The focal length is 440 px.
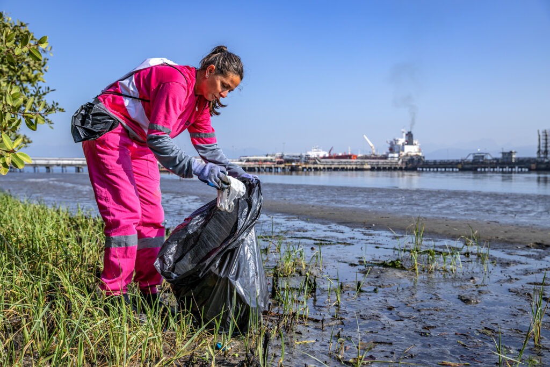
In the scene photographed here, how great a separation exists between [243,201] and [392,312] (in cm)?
118

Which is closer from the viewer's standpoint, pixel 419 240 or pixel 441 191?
pixel 419 240

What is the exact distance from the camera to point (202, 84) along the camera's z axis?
244 cm

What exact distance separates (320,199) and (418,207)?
3.15 meters

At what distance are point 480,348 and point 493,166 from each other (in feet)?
187

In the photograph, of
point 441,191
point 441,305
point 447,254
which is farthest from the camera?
point 441,191

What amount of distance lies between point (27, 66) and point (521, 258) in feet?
16.7

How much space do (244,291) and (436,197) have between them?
11.6 m

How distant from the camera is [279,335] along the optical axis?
2340mm

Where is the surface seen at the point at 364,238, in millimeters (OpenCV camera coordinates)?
(1151, 701, 5672)

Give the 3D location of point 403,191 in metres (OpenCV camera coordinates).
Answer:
(4.56, 0.27, 15.71)

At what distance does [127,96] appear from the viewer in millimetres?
2457

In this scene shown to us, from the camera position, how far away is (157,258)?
234 centimetres

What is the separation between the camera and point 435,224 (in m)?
7.08

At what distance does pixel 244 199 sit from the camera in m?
2.40

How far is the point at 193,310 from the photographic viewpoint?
2336mm

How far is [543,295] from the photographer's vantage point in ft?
9.87

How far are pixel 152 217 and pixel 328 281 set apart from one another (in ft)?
4.68

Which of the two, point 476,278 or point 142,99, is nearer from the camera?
point 142,99

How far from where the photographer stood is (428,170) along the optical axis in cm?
6425

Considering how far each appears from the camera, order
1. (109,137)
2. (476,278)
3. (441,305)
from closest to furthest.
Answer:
(109,137), (441,305), (476,278)

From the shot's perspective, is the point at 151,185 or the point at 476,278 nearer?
the point at 151,185

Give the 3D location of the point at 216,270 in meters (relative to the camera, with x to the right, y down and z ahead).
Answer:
(-0.30, 0.44, 2.24)
